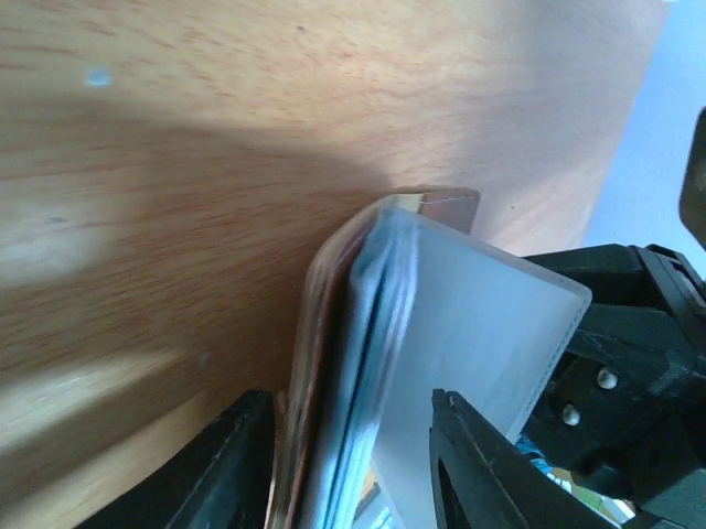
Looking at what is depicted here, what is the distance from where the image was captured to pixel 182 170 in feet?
0.26

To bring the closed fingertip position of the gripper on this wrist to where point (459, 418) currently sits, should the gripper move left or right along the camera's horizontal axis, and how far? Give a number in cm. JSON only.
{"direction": "right", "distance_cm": 1.9}

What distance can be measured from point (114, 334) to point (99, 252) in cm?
1.7

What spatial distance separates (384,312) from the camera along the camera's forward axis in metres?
0.10

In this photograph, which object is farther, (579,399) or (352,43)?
(579,399)

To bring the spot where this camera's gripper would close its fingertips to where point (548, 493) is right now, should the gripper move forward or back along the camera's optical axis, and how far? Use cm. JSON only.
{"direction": "back", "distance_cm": 4.0}

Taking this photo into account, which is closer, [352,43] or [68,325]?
[68,325]

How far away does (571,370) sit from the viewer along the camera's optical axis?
15.1 centimetres

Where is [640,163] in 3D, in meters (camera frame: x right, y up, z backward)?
(0.393, 0.132, -0.578)

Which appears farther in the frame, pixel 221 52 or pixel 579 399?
pixel 579 399

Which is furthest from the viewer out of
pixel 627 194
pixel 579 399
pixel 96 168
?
pixel 627 194

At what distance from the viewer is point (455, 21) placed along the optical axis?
13.3 centimetres

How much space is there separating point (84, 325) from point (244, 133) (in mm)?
46

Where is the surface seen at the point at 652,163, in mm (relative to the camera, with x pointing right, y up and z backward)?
(404, 130, -570)

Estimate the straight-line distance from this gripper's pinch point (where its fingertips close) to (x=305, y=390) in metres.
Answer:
0.02

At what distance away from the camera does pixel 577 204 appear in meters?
0.45

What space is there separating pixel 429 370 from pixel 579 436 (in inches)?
2.66

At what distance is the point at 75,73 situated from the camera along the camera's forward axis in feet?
0.20

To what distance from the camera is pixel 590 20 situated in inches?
9.91

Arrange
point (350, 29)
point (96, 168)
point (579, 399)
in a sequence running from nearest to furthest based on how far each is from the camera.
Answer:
point (96, 168)
point (350, 29)
point (579, 399)

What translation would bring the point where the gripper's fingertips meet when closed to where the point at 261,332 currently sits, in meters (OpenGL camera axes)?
(-0.023, 0.015, -0.017)

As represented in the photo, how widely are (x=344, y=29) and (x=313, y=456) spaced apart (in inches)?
4.19

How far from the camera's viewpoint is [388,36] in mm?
111

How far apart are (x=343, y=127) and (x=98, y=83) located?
0.06m

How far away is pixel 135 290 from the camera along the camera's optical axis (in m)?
0.08

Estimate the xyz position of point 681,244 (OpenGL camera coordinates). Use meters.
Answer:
(0.452, 0.023, -0.582)
